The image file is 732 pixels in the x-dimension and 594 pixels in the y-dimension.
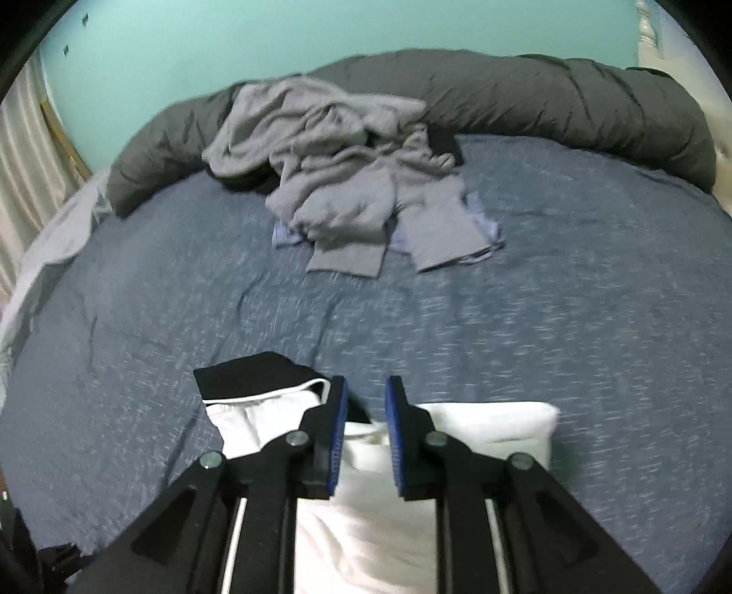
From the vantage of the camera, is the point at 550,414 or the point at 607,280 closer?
the point at 550,414

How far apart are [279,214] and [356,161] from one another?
110 millimetres

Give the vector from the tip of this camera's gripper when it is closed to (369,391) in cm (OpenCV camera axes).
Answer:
(0.1, 2.0, 6.9)

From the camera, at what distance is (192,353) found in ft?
0.81

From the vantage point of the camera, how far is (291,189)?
0.970 feet

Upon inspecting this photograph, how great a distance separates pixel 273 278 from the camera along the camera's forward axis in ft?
0.95

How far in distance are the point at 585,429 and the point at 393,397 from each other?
0.16 m

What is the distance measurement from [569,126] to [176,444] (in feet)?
2.43

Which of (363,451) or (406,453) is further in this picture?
(363,451)

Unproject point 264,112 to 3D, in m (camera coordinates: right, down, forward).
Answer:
(-0.196, -0.384, 0.411)

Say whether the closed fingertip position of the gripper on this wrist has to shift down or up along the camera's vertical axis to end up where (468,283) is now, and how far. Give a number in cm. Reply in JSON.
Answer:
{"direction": "up", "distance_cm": 6.4}

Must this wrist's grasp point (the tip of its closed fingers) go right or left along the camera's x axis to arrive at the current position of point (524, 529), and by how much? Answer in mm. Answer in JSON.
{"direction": "right", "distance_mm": 34}

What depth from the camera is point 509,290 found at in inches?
8.96

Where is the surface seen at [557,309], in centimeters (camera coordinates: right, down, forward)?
(16.8, -0.3, 20.5)

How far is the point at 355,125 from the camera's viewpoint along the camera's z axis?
0.30 m

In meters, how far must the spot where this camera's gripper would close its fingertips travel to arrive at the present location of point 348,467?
0.05

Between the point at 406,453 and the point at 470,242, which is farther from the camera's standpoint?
the point at 470,242

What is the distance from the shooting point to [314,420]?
0.09 m

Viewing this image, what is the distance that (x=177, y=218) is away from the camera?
46.6cm

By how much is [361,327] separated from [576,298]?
7.91 inches

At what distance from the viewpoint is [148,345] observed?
266mm

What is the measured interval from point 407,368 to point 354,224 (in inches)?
5.79

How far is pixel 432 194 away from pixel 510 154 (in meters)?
0.23

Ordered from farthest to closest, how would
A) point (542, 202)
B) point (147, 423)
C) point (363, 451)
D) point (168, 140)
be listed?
point (168, 140) > point (542, 202) > point (147, 423) > point (363, 451)

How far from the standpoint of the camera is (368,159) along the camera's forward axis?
0.972 ft

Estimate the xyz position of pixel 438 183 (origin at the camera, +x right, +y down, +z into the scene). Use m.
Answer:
(0.091, -0.165, 0.322)

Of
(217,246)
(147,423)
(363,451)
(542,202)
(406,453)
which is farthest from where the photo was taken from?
(217,246)
